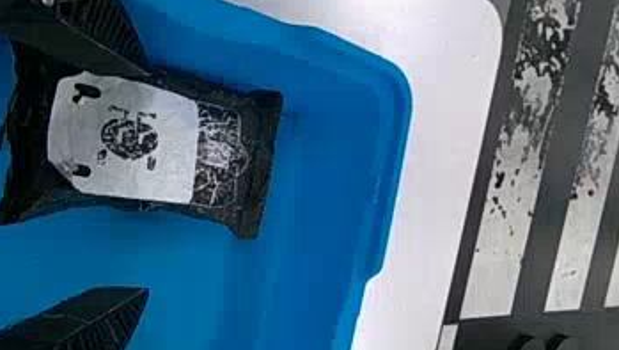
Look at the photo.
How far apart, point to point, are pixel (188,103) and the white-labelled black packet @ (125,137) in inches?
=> 1.4
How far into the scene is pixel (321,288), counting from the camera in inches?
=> 9.2
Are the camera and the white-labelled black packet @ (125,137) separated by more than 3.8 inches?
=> yes
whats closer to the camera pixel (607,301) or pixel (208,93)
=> pixel (208,93)
